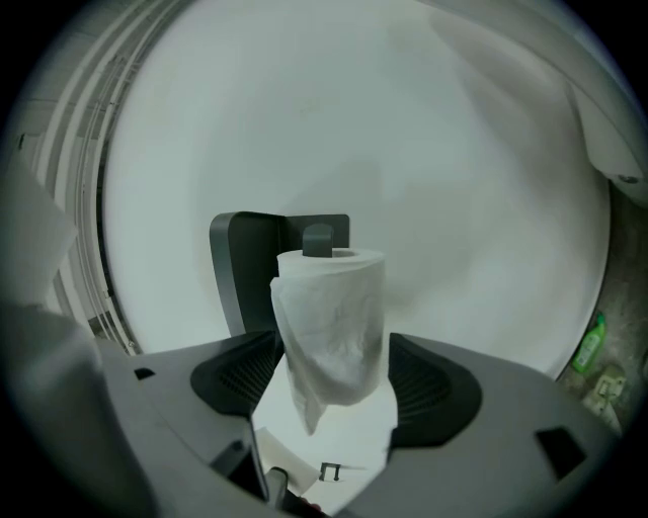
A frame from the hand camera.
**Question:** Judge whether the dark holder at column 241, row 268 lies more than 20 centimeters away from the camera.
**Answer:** no

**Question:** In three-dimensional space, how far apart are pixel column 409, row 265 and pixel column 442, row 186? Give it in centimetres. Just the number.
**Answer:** 10

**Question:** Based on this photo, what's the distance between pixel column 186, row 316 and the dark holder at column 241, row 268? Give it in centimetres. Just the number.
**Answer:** 32

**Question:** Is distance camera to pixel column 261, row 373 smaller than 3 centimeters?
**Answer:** no

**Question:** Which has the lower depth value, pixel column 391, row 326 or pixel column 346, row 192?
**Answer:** pixel column 346, row 192

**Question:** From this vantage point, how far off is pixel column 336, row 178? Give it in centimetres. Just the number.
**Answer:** 16

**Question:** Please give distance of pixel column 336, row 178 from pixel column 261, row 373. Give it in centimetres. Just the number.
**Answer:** 18

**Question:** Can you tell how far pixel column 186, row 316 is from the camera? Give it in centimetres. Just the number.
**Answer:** 26

